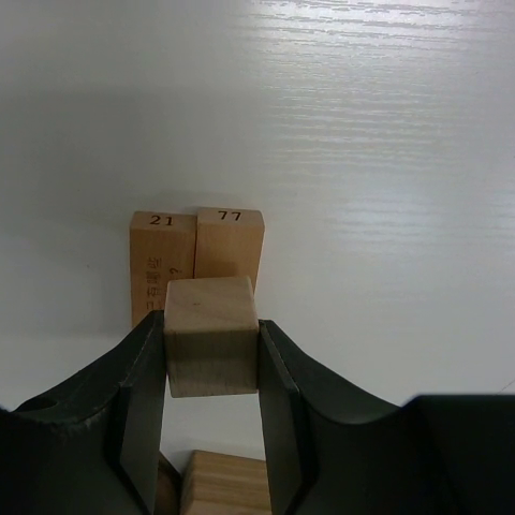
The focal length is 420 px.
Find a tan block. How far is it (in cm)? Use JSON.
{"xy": [211, 319], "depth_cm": 13.2}
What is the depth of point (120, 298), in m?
0.185
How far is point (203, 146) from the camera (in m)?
0.149
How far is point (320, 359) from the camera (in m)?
0.207
